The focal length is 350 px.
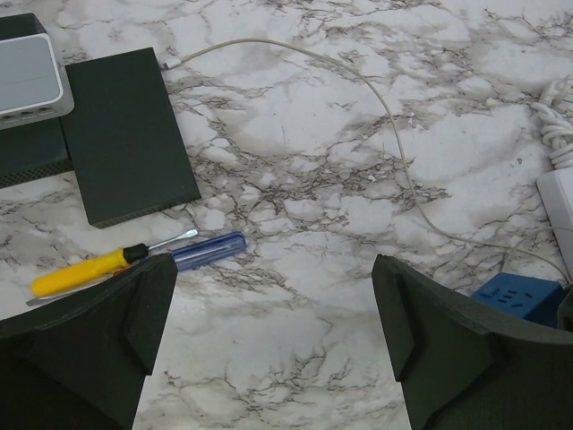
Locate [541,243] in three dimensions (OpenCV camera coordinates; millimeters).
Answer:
(283, 27, 390)

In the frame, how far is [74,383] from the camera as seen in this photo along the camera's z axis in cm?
8.1

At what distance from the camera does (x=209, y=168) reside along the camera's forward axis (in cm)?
35.8

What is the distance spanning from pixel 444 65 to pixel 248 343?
15.36 inches

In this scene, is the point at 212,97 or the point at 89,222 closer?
the point at 89,222

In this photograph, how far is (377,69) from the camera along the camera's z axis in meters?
0.409

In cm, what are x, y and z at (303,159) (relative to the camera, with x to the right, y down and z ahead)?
(1.5, -6.4, 37.3)

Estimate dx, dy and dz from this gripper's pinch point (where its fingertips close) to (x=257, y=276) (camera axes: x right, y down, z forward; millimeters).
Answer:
(-24, 37, 192)

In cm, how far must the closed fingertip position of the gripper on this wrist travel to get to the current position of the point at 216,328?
20.5

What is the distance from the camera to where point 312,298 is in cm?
34.4

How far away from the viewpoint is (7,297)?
309 millimetres

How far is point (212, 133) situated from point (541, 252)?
1.257ft

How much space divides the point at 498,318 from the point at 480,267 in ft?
1.085

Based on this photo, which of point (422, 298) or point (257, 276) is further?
point (257, 276)

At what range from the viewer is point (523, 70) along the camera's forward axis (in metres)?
0.438

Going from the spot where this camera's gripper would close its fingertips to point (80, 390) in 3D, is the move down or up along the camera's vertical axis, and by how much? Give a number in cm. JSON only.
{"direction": "down", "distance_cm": 2.2}

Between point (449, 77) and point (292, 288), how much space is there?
1.035 feet

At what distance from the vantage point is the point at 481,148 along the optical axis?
40.5cm

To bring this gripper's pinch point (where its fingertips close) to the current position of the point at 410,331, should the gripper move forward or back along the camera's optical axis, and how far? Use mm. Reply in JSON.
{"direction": "back", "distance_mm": 40}

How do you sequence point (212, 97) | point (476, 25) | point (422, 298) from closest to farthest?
point (422, 298) < point (212, 97) < point (476, 25)

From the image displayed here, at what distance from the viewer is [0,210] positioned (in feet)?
1.059

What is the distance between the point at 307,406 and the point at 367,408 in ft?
0.190

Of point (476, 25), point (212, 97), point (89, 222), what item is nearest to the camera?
point (89, 222)

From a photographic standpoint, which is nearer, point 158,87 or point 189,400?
point 189,400

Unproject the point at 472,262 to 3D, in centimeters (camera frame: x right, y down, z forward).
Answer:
(19.6, 4.7, 37.4)

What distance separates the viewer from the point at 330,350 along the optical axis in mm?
336

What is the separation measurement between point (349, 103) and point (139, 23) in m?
0.248
